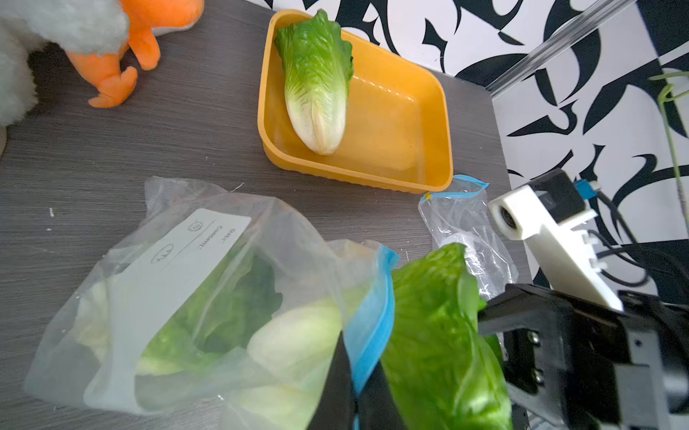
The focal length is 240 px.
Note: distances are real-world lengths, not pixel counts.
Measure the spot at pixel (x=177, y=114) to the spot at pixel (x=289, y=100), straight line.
Straight line: 15.5 cm.

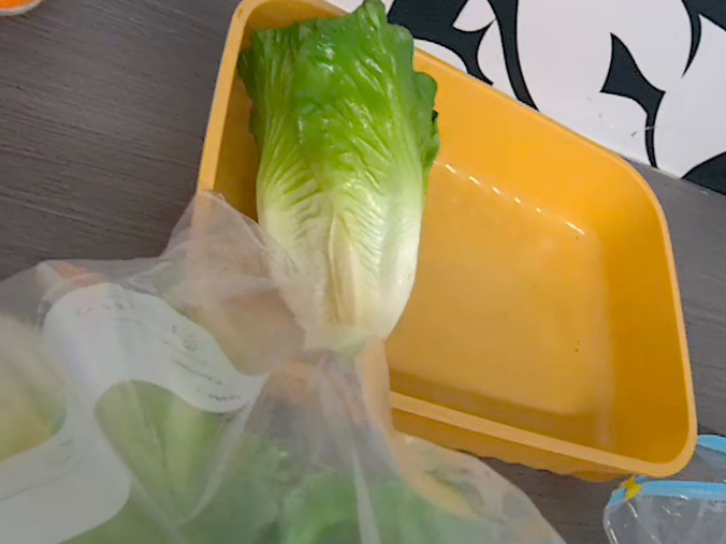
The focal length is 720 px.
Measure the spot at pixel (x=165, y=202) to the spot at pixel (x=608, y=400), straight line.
Straight line: 33.4 cm.

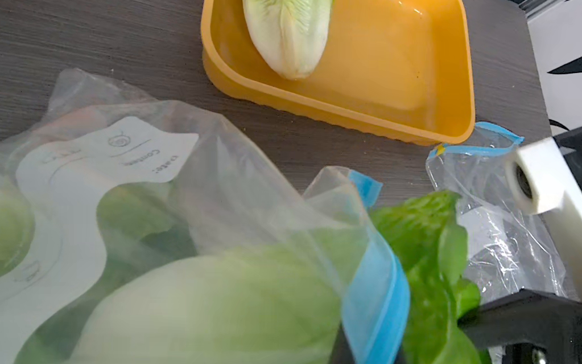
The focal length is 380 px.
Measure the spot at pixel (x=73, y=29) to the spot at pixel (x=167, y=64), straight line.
Straight line: 8.0 cm.

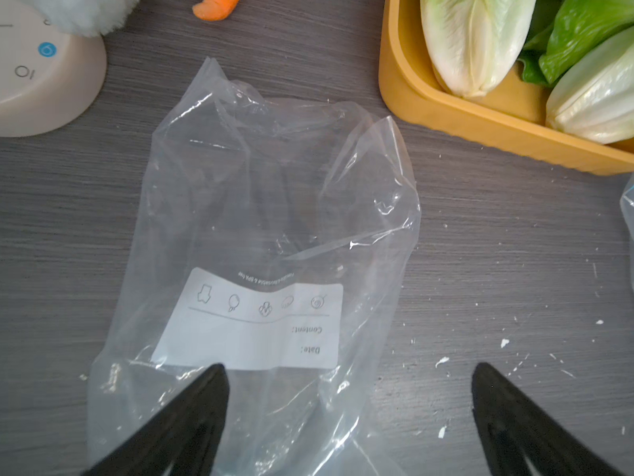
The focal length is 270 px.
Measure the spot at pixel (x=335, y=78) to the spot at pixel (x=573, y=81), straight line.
Straight line: 25.2 cm.

